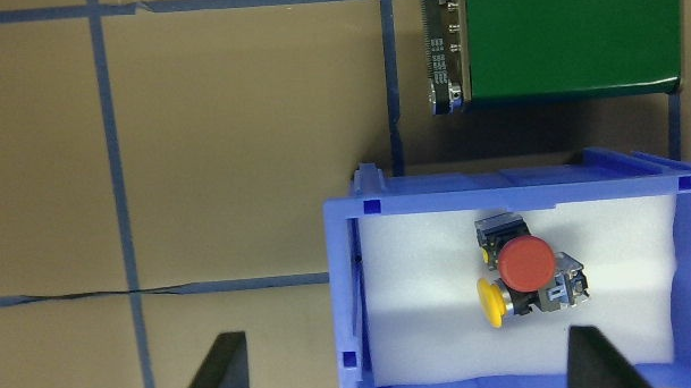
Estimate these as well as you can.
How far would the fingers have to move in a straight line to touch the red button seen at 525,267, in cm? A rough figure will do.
roughly 22 centimeters
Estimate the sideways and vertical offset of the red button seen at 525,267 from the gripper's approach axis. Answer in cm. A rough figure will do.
10 centimeters right; 4 centimeters down
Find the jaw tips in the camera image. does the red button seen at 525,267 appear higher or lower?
higher
